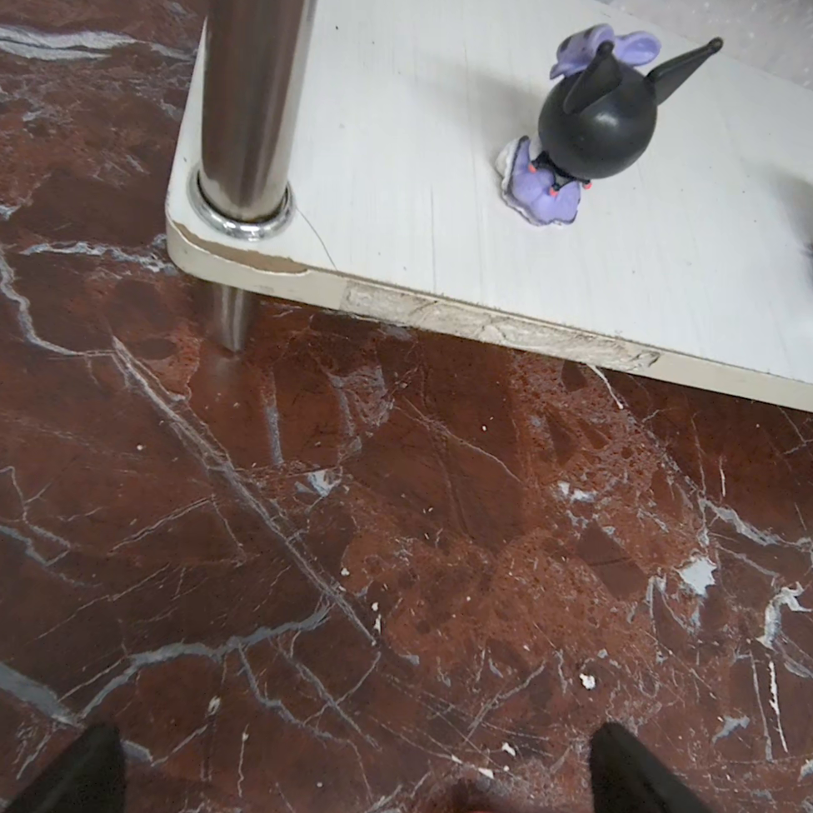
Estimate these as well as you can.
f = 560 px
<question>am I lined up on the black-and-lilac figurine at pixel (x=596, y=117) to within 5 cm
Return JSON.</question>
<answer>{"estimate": false}</answer>
